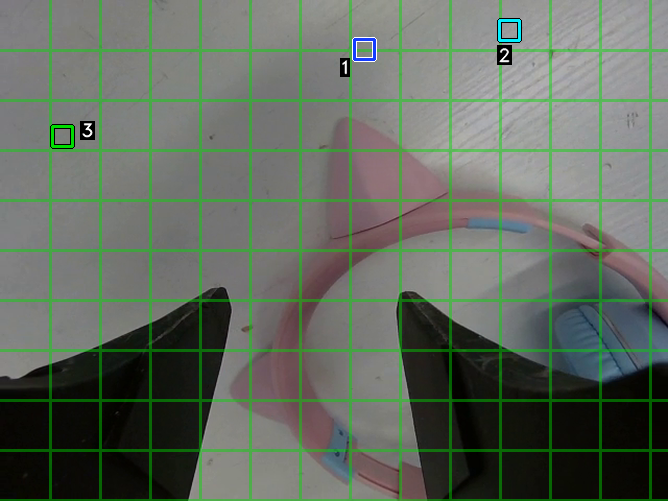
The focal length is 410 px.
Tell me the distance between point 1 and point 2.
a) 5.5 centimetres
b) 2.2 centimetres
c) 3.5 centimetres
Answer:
a
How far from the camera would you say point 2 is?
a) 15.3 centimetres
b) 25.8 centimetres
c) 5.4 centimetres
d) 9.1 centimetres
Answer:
a
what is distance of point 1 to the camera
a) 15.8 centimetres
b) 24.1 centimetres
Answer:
a
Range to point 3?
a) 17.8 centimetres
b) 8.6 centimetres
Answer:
a
